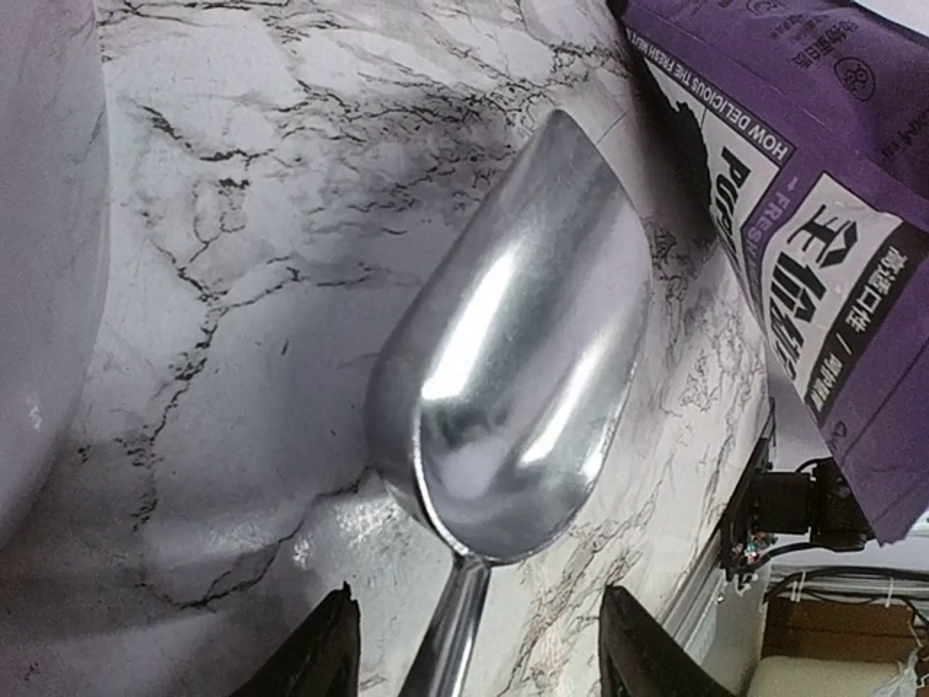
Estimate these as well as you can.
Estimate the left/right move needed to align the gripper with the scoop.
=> 1.4 cm right
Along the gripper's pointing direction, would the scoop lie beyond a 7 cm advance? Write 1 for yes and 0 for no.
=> 0
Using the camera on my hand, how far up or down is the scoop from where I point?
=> 2.8 cm up
